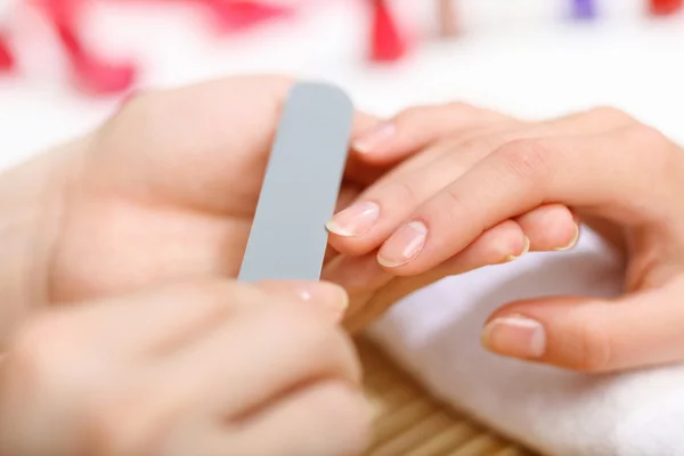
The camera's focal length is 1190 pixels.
What width must the gripper clear to close on the gray nail file at x=300, y=187? -> The breadth of the gray nail file at x=300, y=187 is about 2.0 cm.
Can you tell how far the gray nail file at x=300, y=187 is from the camera? -> Judging by eye, the gray nail file at x=300, y=187 is 32.3 cm from the camera.
